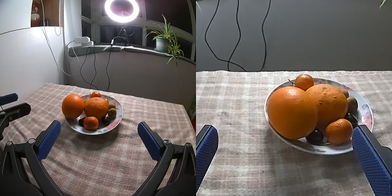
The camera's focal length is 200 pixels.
I need to know which is nearer the camera, the floral plate at 368,113 or the spot at 330,26.
floral plate at 368,113
how far away is the spot at 391,65 from the camera in this shot
I need it in cm. Digits only.
86.5
which one is more distant the spot at 265,122 or the spot at 391,27
spot at 391,27
camera to the spot at 216,179 longer than camera to the spot at 319,138? Yes or no?
no
